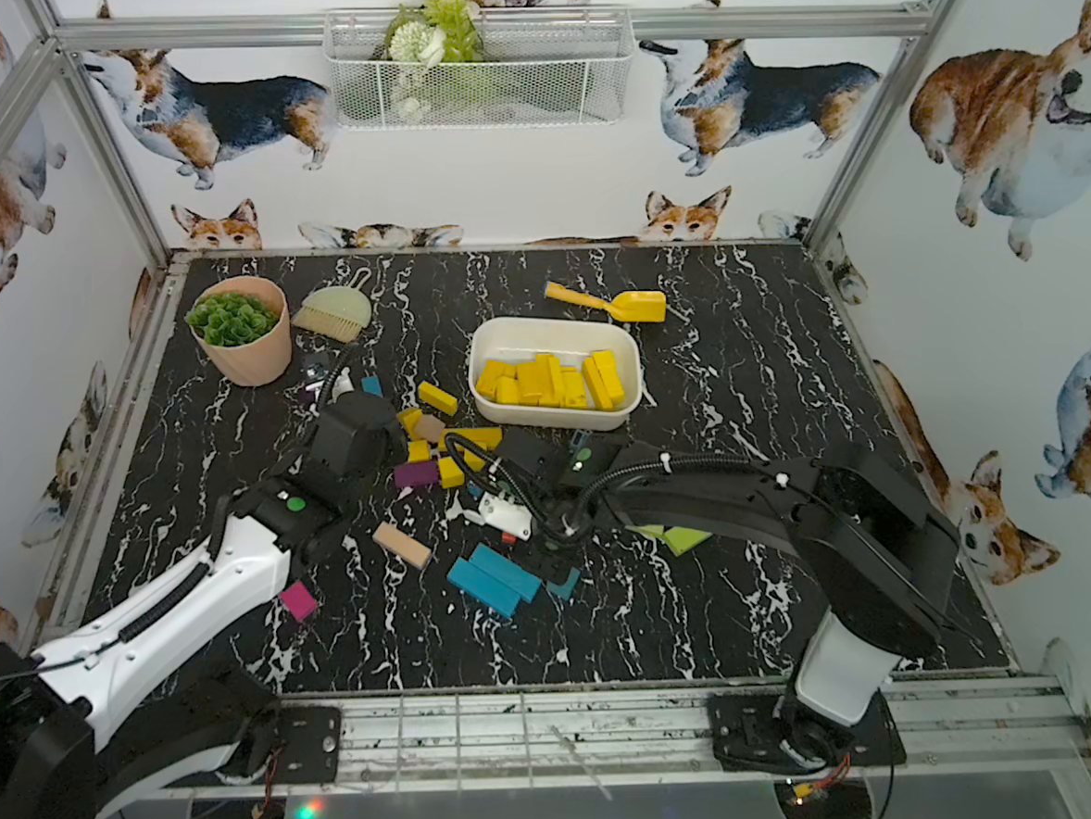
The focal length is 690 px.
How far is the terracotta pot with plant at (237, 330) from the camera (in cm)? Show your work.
Physical span ≈ 16.1 cm
Opposite edges: (237, 276), (237, 384)
Span in the image = 384 - 276 = 108 px
Distance from the camera = focal length × physical span / span in the image = 690 × 16.1 / 108 = 102.9 cm
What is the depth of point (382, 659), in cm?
81.1
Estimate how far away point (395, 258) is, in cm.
123.8
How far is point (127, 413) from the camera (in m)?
1.058
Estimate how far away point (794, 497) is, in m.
0.500
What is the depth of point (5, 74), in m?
0.856
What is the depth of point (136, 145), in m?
1.098
